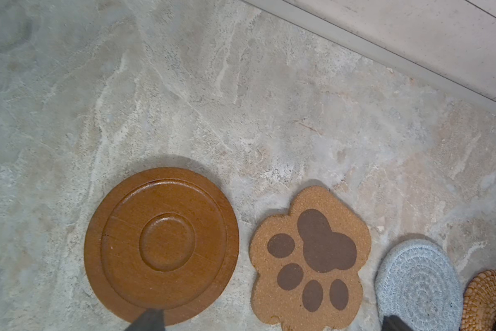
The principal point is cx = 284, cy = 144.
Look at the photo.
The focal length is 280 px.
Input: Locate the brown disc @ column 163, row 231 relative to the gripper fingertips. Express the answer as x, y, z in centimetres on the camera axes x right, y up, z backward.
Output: (-8.7, -0.2, -11.9)
